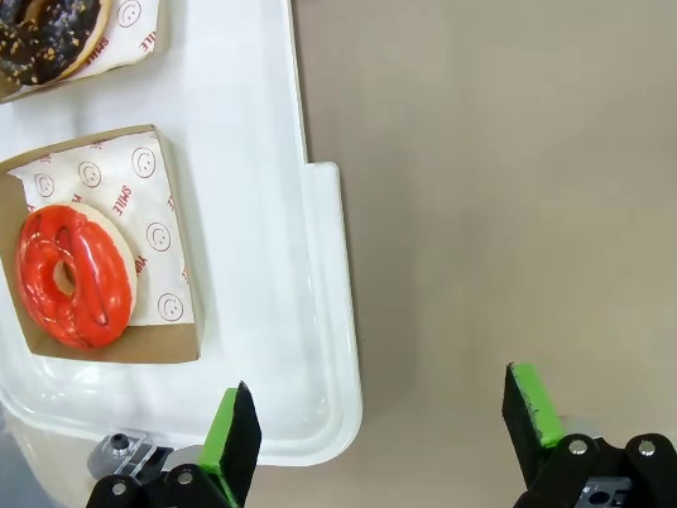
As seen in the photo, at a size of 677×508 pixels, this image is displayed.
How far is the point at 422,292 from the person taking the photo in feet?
0.837

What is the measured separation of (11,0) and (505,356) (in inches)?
14.75

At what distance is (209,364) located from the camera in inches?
10.62

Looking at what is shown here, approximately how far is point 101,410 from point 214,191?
0.601ft

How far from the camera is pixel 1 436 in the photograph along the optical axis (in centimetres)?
31.3

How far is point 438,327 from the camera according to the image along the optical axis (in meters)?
0.260

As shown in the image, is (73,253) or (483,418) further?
(483,418)

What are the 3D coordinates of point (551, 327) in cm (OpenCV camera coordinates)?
(12.8, 4.4, 25.2)

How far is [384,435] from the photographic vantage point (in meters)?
0.283

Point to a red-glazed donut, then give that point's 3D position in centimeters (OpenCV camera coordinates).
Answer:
(77, 277), at (-15.1, 1.4, 23.6)

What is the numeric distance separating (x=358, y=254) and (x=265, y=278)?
53 millimetres

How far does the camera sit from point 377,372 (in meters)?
0.271

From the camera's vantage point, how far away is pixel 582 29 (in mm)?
207

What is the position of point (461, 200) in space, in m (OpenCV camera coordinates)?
(0.066, -0.029, 0.240)

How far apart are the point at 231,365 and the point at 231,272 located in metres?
0.060

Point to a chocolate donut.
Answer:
(47, 9)

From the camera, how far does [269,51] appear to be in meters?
0.221

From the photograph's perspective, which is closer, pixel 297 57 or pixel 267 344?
pixel 297 57
